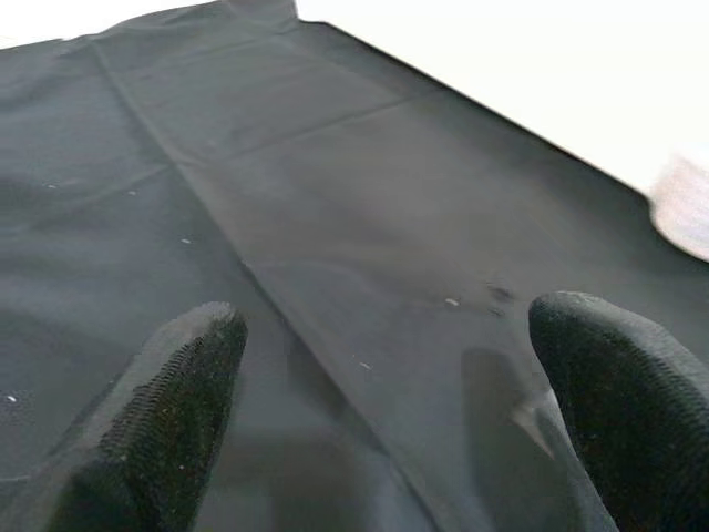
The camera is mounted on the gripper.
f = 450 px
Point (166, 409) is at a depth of seven centimetres.
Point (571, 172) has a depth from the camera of twenty-one centimetres.
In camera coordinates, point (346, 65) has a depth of thirty-two centimetres.
